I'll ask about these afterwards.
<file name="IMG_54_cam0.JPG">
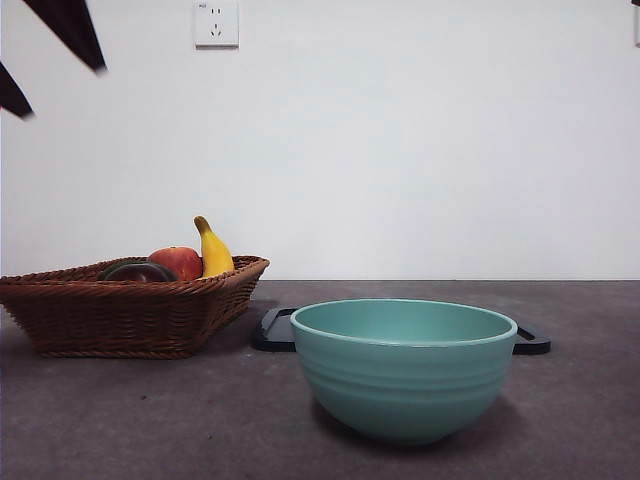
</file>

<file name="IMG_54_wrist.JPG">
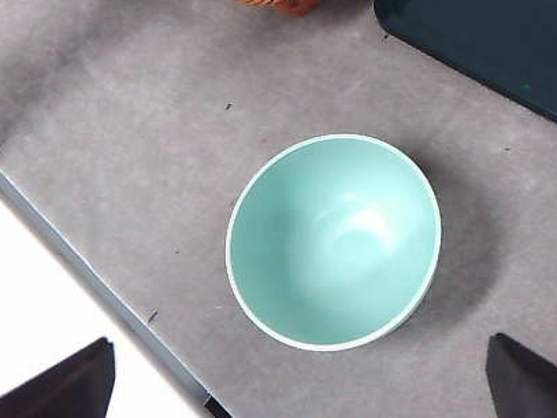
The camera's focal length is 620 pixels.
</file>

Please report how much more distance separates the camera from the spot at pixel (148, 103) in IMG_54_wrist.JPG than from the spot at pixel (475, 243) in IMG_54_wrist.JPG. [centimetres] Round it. 13 centimeters
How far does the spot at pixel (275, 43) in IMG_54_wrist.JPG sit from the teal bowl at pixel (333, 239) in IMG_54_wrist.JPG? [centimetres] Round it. 16 centimeters
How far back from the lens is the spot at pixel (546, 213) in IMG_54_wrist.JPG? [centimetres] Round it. 34 centimeters
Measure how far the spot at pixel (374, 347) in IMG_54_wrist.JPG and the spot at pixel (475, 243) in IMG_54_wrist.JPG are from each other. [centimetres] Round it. 8 centimeters
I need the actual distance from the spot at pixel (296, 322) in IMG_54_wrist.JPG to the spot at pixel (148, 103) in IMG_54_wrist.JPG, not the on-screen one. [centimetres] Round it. 23 centimeters
